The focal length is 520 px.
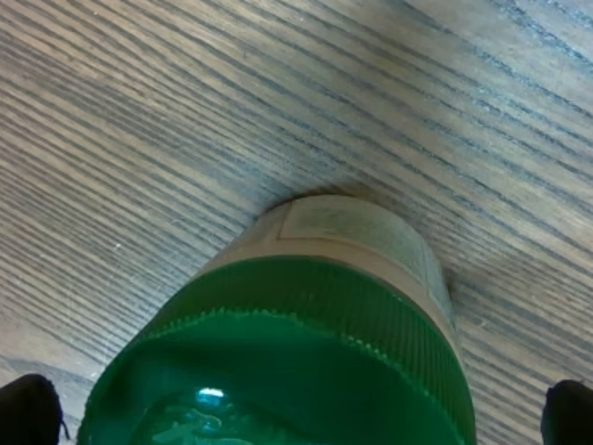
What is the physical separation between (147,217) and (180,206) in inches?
0.49

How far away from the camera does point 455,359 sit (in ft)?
0.306

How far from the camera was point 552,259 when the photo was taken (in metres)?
0.145

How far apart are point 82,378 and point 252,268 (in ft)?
0.433

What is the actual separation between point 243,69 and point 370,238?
0.216 ft

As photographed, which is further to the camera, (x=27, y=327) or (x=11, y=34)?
(x=27, y=327)

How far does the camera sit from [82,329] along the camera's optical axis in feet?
0.598

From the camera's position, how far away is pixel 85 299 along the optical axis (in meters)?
0.179

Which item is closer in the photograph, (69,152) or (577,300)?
(577,300)

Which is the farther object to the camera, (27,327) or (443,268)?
(27,327)

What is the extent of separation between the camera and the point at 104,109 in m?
0.161

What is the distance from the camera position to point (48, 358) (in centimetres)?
18.8

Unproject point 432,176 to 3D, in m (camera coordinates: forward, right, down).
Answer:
(0.146, 0.039, -0.013)

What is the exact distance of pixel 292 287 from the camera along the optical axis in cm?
8.0

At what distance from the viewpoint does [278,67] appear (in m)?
0.147

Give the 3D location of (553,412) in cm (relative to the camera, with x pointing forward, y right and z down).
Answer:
(9.1, 4.6, 3.4)

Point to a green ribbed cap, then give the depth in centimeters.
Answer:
[294, 393], 7.3 centimeters

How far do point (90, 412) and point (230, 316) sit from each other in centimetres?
2.9
